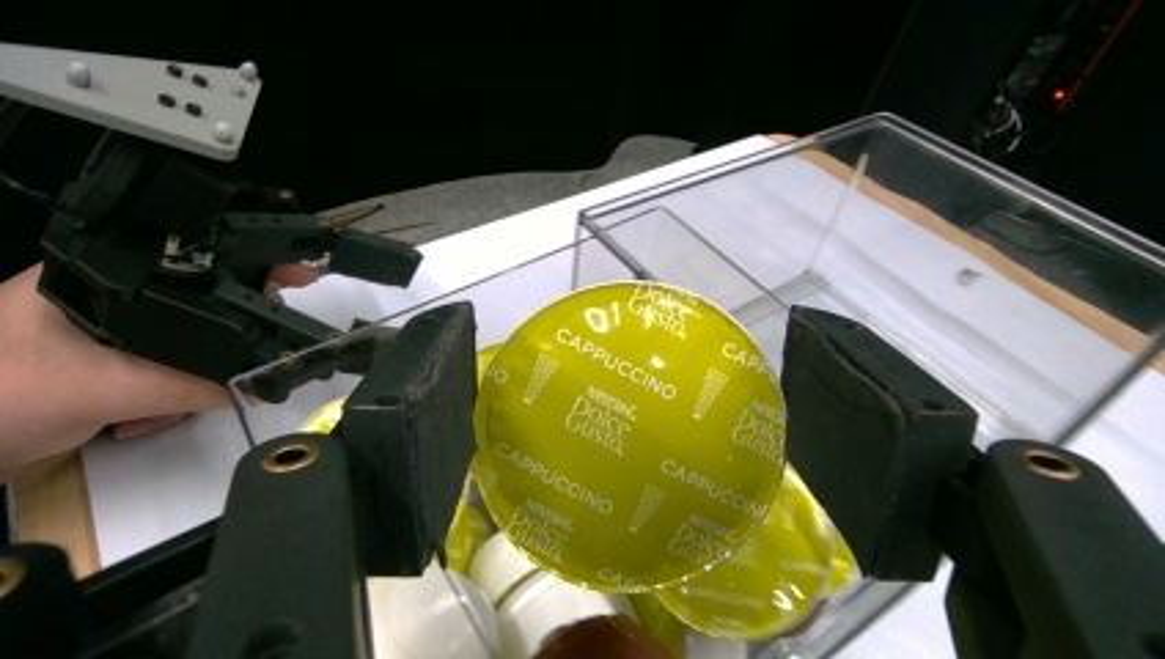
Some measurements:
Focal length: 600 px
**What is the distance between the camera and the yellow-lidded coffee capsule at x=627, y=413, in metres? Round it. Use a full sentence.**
The depth of the yellow-lidded coffee capsule at x=627, y=413 is 0.09 m.

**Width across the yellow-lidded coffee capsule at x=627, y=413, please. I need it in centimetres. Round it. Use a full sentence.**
The width of the yellow-lidded coffee capsule at x=627, y=413 is 4 cm.

